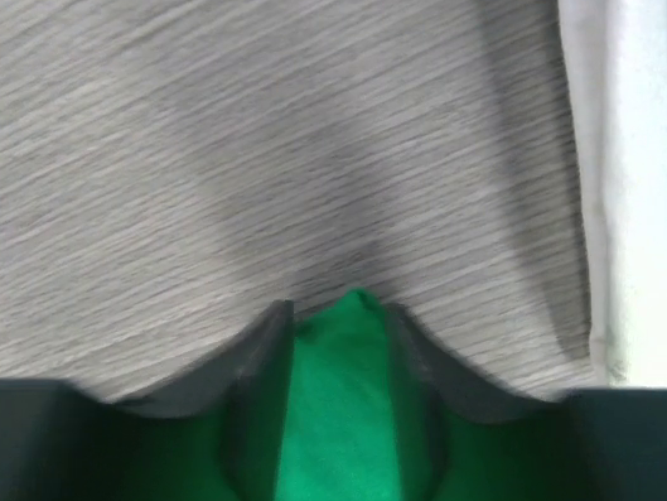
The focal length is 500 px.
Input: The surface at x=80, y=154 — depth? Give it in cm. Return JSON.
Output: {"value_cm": 16.0}
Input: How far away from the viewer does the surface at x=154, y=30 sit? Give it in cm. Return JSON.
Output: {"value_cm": 15.0}
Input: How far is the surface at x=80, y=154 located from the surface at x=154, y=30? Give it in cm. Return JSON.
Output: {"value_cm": 4.6}
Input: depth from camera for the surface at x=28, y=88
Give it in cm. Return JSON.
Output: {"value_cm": 15.9}
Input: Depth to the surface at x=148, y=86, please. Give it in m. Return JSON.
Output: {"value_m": 0.153}
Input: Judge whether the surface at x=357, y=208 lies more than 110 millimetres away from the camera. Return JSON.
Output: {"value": true}
